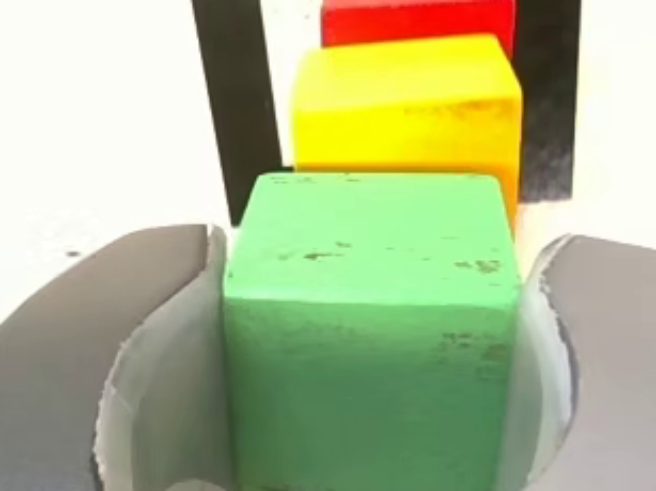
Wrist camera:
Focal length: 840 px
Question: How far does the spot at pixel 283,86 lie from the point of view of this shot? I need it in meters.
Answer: about 0.226 meters

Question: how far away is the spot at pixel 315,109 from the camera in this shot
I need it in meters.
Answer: about 0.146 meters

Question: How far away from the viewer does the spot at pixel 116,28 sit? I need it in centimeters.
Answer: about 22.1 centimeters

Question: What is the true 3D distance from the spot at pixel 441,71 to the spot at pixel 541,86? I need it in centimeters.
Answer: about 7.4 centimeters

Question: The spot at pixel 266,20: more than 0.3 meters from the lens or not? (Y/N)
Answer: N

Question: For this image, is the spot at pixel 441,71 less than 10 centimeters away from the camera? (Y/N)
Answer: N

